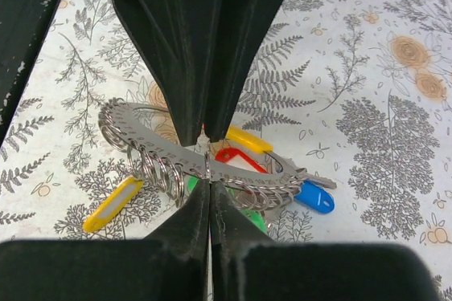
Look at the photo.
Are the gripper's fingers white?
No, the gripper's fingers are black.
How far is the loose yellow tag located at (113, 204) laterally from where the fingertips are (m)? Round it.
0.06 to the left
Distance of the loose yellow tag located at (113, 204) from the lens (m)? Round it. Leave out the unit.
0.19
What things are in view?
metal ring, coloured tags, patterned cloth, gripper fingers
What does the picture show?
A dark gripper is at a curved metal ring with coloured tags, over a pale cloth printed with ferns and flowers.
